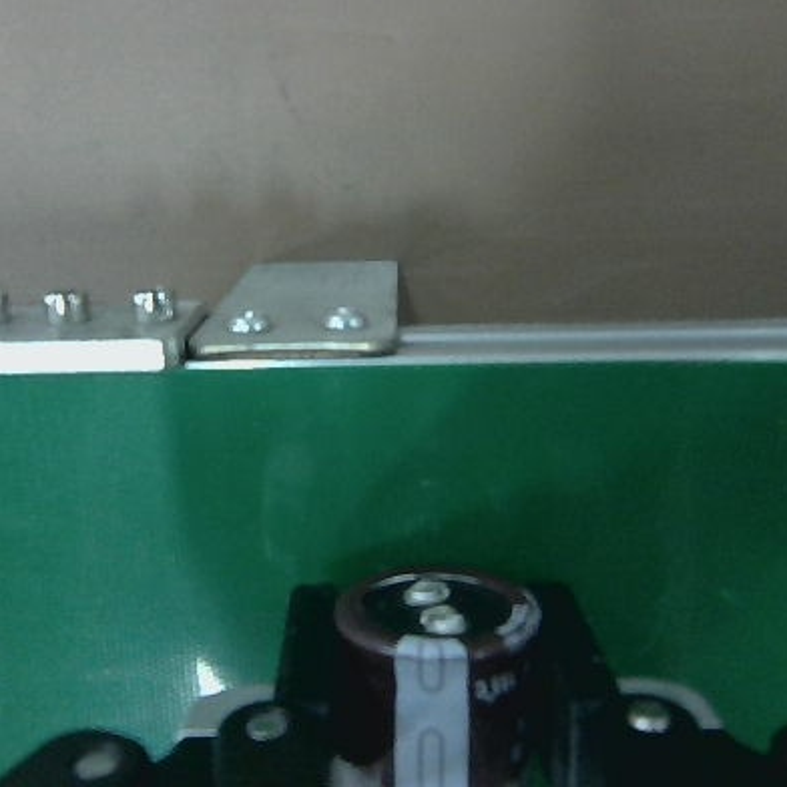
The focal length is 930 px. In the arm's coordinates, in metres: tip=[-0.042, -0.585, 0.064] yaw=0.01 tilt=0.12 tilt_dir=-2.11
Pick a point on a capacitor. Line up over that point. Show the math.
Capacitor: at (432, 707)
Spot straight below the gripper: (426, 641)
Offset right in the picture ~ 0.000 m
Offset up in the picture ~ 0.011 m (measured in the arm's xy plane; from this camera angle, the point appears below the landing spot)
Picture right, in the arm's axes = (cos(yaw), sin(yaw)) = (cos(0.01), sin(0.01)) = (1.000, 0.010)
Picture up, in the arm's axes = (-sin(yaw), cos(yaw)) = (-0.010, 1.000)
Move = offset right * picture right + offset up * picture up = 0.000 * (1.000, 0.010) + 0.011 * (-0.010, 1.000) = (0.000, 0.011) m
New position = tip + move = (-0.042, -0.585) + (0.000, 0.011) = (-0.042, -0.574) m
Length of the move = sqrt(0.000**2 + 0.011**2) = 0.011 m
Lined up before moving (within 0.02 m)? 0.011 < 0.02, so yes
